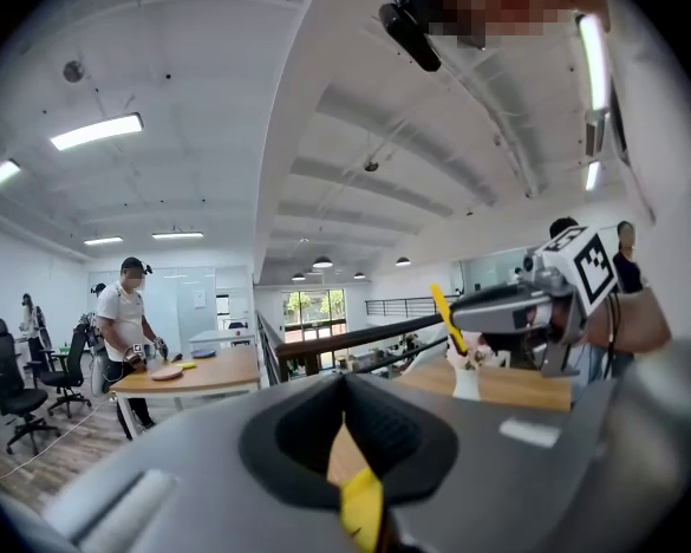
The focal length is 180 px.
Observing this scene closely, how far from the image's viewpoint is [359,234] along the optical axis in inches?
257.24

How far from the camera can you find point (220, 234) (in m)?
4.553

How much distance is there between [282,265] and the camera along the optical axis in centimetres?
688.7

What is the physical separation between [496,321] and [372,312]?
7.446 meters

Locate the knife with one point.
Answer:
(445, 316)

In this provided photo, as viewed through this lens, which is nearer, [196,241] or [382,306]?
[196,241]

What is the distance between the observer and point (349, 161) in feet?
10.444

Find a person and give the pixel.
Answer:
[129, 327]

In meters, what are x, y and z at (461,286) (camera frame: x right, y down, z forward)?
(4.656, 0.368, 6.502)

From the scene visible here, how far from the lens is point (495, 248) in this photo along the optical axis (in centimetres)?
466.7

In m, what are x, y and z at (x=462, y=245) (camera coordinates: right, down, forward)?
(4.011, -1.101, 5.524)

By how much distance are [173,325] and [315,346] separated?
5.203 meters

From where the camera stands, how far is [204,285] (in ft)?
13.531

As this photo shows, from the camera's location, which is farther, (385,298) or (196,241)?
(385,298)

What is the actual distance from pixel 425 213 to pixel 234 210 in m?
5.791

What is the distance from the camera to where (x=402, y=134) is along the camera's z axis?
241.8 centimetres

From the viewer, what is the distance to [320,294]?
6.984 meters

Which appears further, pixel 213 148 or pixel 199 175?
pixel 199 175

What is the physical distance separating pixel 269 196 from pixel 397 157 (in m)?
2.857
